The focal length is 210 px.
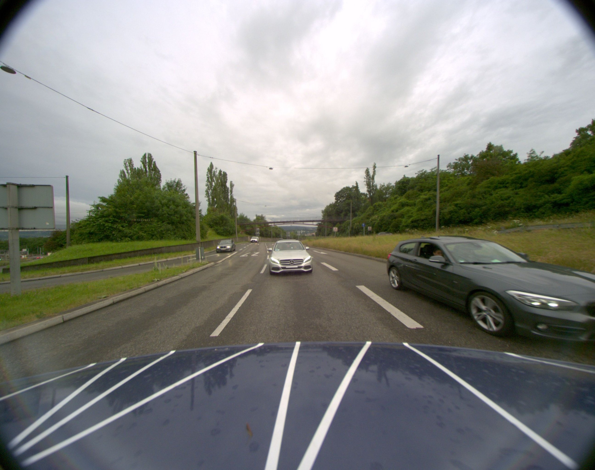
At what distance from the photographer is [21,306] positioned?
5254mm

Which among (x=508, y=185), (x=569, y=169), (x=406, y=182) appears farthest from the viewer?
(x=406, y=182)

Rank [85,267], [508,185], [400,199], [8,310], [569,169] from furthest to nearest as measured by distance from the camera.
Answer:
1. [400,199]
2. [508,185]
3. [569,169]
4. [85,267]
5. [8,310]

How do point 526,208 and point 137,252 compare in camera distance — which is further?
point 526,208

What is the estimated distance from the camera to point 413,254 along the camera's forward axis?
5511 millimetres

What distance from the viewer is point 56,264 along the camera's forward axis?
15.8 meters

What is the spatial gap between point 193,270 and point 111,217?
68.6 feet

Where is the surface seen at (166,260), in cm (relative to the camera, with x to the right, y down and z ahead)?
(-1126, 194, 1778)

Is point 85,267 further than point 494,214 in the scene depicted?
No

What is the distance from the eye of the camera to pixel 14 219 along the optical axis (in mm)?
6921

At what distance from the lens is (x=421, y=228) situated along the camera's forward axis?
34.6 meters

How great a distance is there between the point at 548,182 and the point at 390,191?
2112 inches

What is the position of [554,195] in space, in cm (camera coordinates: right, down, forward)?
(2292, -372, 1876)

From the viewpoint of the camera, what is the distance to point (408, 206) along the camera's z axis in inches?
1726

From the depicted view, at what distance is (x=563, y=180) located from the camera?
18839mm

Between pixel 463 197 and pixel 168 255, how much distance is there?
3606 cm

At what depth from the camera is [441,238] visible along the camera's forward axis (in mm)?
12196

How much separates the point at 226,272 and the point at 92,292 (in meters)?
4.75

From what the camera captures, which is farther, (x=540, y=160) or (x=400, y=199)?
(x=400, y=199)

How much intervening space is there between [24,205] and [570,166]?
123 ft

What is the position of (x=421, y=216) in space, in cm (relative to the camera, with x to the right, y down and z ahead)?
(2020, -335, 3445)

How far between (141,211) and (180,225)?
4401mm

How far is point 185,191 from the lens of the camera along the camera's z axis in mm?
32475
